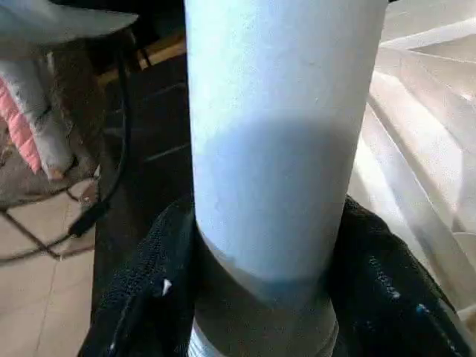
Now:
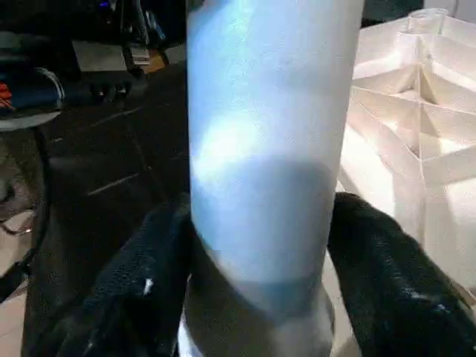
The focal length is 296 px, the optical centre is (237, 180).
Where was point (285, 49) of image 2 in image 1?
out of view
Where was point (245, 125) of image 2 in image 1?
moved
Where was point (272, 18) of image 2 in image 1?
out of view
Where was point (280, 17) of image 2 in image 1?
out of view
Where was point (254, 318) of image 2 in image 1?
moved
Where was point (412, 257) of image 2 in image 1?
on the gripper
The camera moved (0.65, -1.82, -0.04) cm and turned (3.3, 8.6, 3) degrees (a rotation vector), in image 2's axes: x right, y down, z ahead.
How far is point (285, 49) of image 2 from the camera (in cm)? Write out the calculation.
Same point in image 1: out of view, so can't triangulate
Depth: about 5.8 cm
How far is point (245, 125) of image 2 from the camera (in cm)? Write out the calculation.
Same point in image 1: it moved, so can't triangulate
Depth: about 6.3 cm
